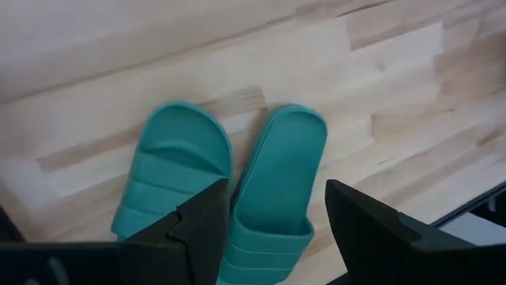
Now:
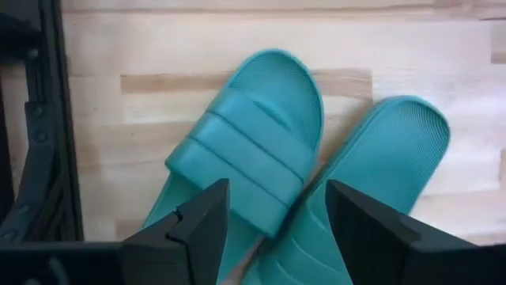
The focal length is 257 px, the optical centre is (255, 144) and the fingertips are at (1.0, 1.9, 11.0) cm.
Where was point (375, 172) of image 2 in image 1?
[280, 167]
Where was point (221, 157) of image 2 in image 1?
[152, 212]
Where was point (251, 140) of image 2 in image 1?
[174, 188]
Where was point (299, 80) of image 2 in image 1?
[199, 120]
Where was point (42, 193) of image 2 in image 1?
out of view
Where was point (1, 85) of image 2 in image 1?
out of view
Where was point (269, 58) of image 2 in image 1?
[168, 110]
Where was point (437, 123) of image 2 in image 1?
[316, 121]
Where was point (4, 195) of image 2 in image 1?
out of view
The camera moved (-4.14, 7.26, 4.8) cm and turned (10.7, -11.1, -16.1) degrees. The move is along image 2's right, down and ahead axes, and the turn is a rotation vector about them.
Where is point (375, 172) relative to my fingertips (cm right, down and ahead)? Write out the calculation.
Same point in image 1: (280, 167)
Lens distortion: small
With the camera's turn undone = (280, 167) rotated by (-10.7, 11.1, 16.1) degrees = (318, 232)
Disparity in y = 232 − 172 = 60 px
Pixels from centre = 232 − 144 = 88 px
Depth = (focal length × move down − pixels from centre × move ahead) / disparity = (257 × 7.26 − 88 × 4.8) / 60 = (1865.82 − 422.4) / 60 = 1443.42 / 60 = 24.1 cm
Right of the camera = (x − centre x) × depth / focal length = (375 − 255) × 24.1 / 257 = 11.3 cm
Down from the camera = (y − centre y) × depth / focal length = (172 − 144) × 24.1 / 257 = 2.6 cm
Offset = (right, down, depth) − fingertips = (11.3, 2.6, 24.1) − (1.0, 1.9, 11.0) = (10.3, 0.7, 13.1) cm
Would the fingertips close on that exact spot? no
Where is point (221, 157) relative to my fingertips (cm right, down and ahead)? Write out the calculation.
Same point in image 1: (152, 212)
Lens distortion: small
With the camera's turn undone = (152, 212) rotated by (-10.7, 11.1, 16.1) degrees = (181, 235)
Disparity in y = 235 − 157 = 78 px
Pixels from centre = 235 − 144 = 91 px
Depth = (focal length × move down − pixels from centre × move ahead) / disparity = (257 × 7.26 − 91 × 4.8) / 78 = (1865.82 − 436.8) / 78 = 1429.02 / 78 = 18.3 cm
Right of the camera = (x − centre x) × depth / focal length = (221 − 255) × 18.3 / 257 = -2.4 cm
Down from the camera = (y − centre y) × depth / focal length = (157 − 144) × 18.3 / 257 = 0.9 cm
Offset = (right, down, depth) − fingertips = (-2.4, 0.9, 18.3) − (1.0, 1.9, 11.0) = (-3.4, -1.0, 7.3) cm
Would the fingertips close on that exact spot? no
